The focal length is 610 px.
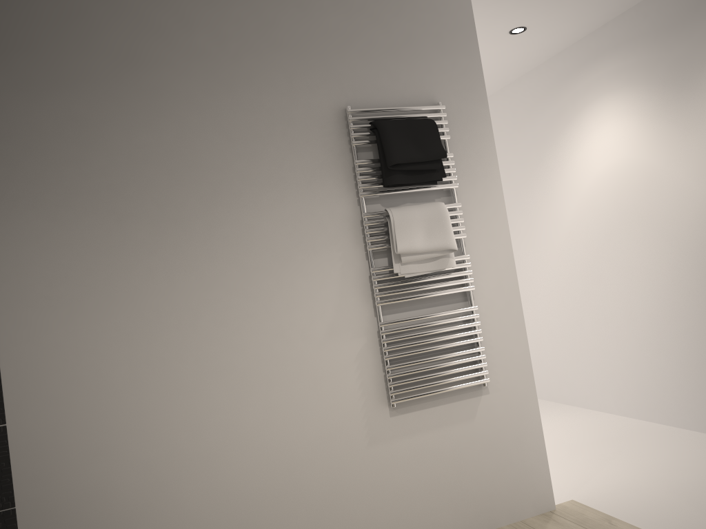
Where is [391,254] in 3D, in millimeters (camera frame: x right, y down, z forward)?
(164, 42, 2572)

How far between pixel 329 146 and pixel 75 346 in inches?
49.5

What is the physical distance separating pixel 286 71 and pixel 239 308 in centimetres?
101

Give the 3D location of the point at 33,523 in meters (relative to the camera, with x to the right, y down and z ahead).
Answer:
(-1.09, 0.96, 2.09)

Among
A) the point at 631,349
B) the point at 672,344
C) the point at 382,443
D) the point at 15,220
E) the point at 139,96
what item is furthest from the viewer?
the point at 631,349

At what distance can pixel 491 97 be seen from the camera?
510 cm

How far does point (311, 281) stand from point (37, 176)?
42.9 inches

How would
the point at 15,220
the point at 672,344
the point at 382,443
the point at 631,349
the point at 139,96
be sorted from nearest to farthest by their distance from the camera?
the point at 15,220, the point at 139,96, the point at 382,443, the point at 672,344, the point at 631,349

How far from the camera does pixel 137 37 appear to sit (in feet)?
7.82

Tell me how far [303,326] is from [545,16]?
7.91 feet

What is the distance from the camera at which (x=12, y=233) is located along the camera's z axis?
2165 millimetres

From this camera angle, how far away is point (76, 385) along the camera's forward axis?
7.14ft

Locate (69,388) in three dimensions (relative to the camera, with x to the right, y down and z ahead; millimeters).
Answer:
(-1005, 511, 2170)

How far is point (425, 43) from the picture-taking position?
2.81 metres

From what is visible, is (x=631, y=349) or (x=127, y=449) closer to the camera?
(x=127, y=449)

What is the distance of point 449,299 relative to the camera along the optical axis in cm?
271

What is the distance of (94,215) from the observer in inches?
89.0

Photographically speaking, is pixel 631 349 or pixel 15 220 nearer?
pixel 15 220

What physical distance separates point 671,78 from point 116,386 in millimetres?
3267

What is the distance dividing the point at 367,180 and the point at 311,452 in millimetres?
1144

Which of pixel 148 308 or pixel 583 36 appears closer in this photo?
pixel 148 308

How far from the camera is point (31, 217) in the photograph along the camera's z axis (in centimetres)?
219

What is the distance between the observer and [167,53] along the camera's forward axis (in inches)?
95.1
